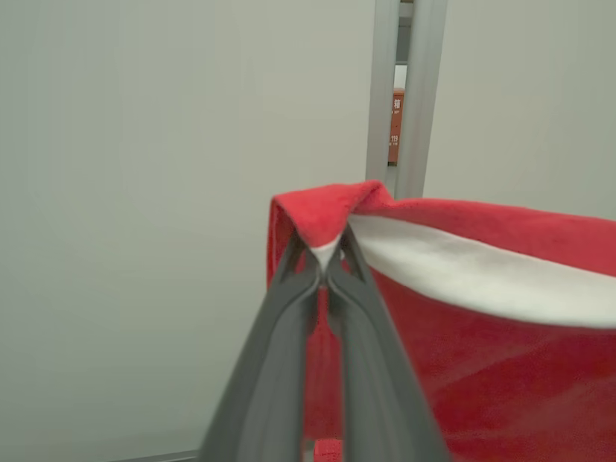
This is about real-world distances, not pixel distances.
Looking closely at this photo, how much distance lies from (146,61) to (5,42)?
5.68 inches

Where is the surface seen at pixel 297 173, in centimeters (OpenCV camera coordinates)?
(-1.3, -7.4, 46.7)

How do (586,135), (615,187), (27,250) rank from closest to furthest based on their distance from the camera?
(27,250) < (586,135) < (615,187)

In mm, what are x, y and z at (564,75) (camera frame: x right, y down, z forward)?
(327, -197, 441)

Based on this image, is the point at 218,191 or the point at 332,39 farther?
the point at 218,191

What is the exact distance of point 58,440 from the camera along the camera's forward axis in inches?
21.41

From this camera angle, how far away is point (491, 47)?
1.374 feet

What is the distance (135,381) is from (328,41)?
1.745 feet

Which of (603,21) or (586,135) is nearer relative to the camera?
(603,21)

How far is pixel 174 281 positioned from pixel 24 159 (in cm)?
22.9

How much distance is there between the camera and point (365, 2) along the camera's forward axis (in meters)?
0.391

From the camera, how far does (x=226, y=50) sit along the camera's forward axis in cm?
39.6

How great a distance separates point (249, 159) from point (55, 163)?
224 mm

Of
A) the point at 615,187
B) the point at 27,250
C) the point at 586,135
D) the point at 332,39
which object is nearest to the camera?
the point at 332,39

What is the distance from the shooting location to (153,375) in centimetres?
53.9

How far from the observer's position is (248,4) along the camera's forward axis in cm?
37.9

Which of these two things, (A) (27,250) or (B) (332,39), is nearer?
(B) (332,39)

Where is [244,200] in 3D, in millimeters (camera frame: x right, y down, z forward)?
(-82, -41, 473)

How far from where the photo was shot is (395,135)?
462 millimetres

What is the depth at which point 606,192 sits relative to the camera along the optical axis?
519 millimetres

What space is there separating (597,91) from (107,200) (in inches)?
25.38

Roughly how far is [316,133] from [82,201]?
0.300 meters

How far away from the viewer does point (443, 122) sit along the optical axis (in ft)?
1.495
